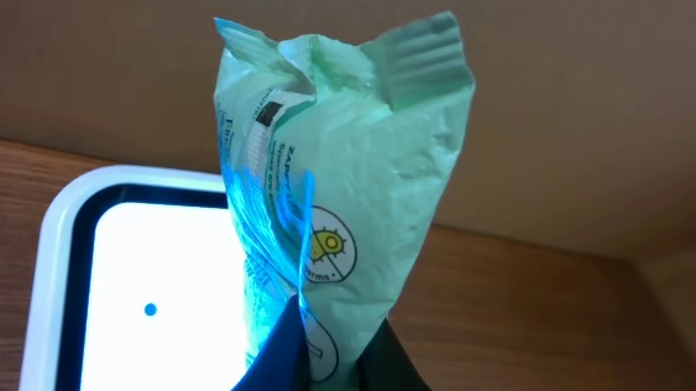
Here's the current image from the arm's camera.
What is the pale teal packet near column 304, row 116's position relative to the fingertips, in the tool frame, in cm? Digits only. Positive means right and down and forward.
-0.5, -4.9, -0.3

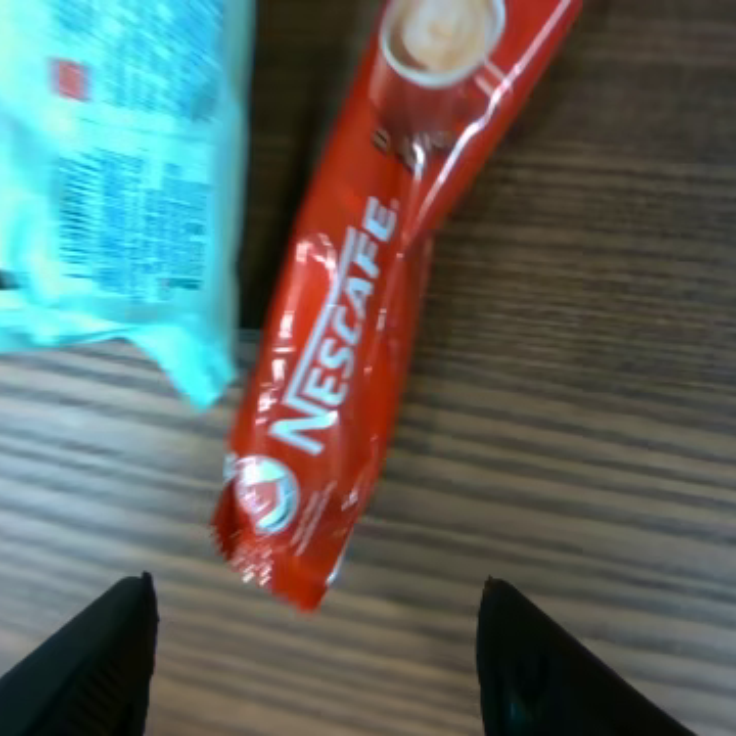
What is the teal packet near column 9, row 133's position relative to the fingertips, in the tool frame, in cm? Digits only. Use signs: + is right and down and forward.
-4.6, -6.2, 3.2

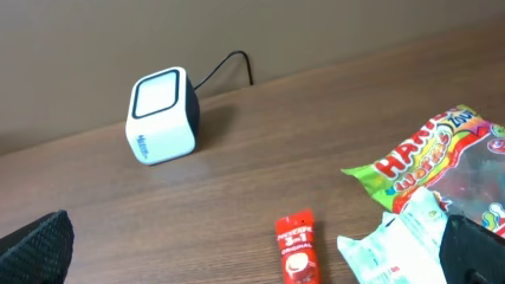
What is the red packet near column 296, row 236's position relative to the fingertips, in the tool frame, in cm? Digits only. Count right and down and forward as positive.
3.1, 16.6, 16.4

